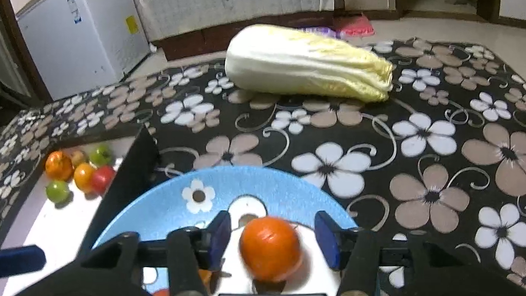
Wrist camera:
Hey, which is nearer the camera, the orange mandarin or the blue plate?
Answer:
the orange mandarin
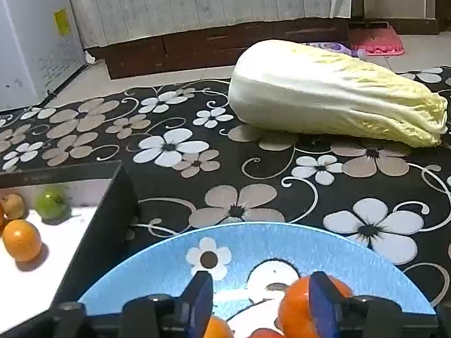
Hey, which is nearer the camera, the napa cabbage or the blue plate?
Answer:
the blue plate
